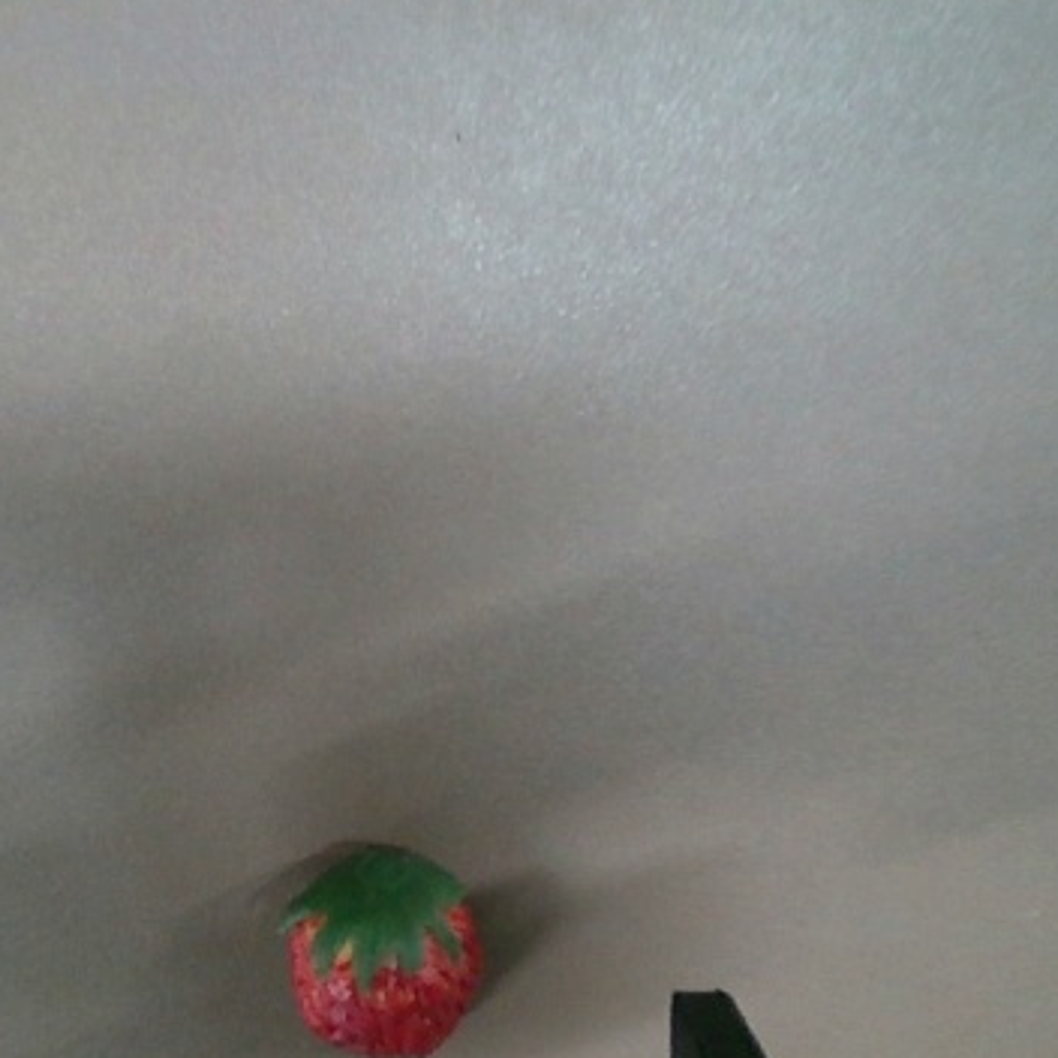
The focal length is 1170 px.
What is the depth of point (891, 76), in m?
0.17
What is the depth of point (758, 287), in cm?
17.9
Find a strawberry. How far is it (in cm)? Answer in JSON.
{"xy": [383, 945], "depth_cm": 18.4}
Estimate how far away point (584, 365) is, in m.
0.18
